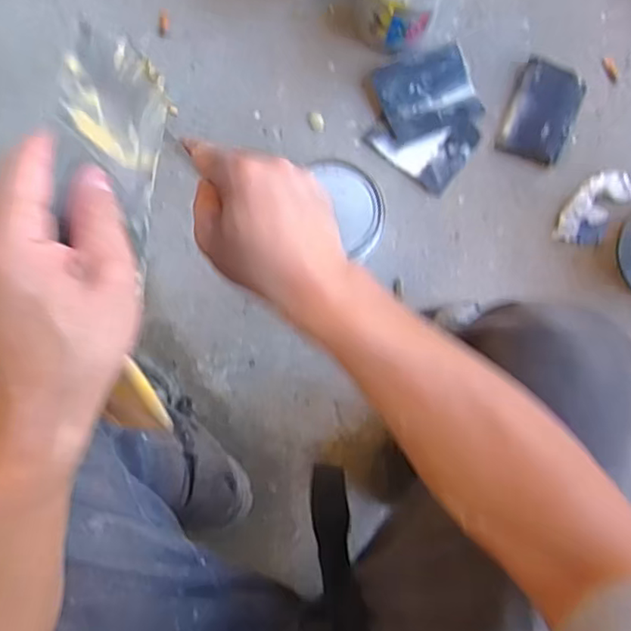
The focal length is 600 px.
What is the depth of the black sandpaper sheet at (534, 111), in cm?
83.8
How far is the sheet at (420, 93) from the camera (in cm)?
83.5
